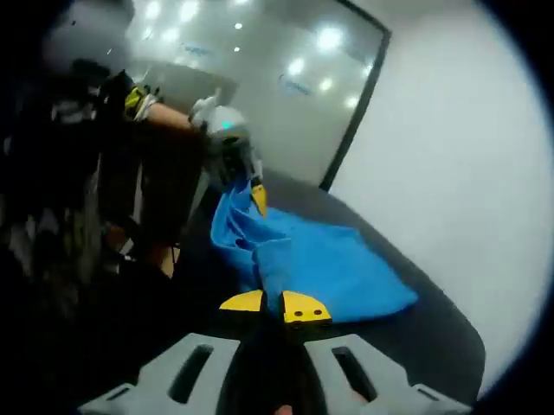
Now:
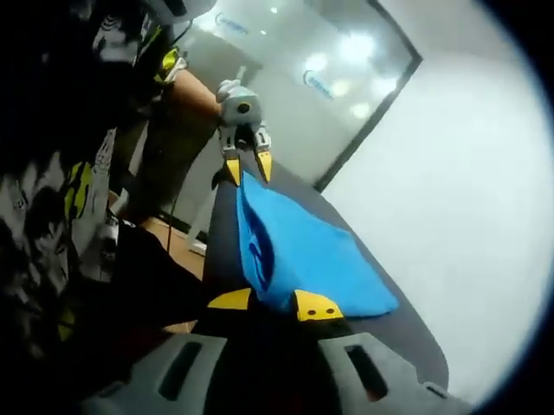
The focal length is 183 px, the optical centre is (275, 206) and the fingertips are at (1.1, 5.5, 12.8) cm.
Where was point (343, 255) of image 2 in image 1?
[347, 254]
